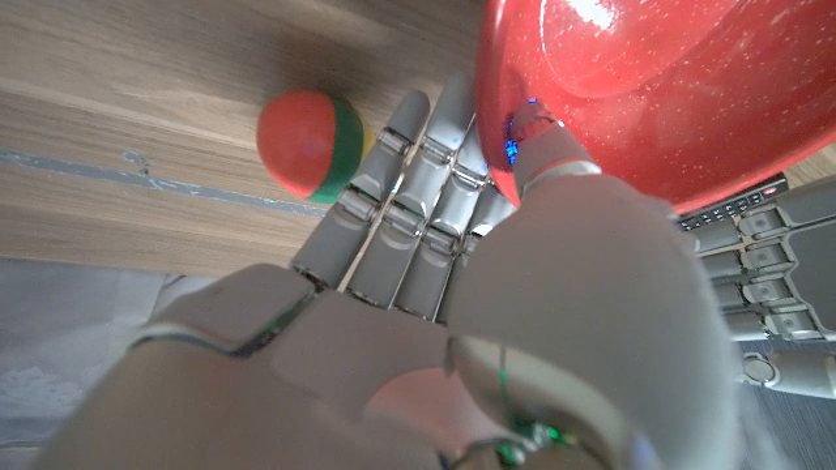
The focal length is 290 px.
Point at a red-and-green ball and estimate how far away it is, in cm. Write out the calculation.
Pixel: (315, 139)
Endpoints: (280, 183), (336, 100)
Span in pixels = √((336 − 280)² + (183 − 100)²) = 100 px
True span ≈ 5.1 cm
Distance = focal length × true span / span in pixels = 290 × 5.1 / 100 = 14.8 cm
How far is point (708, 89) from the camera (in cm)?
13.0
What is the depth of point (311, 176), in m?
0.152
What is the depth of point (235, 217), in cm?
29.4
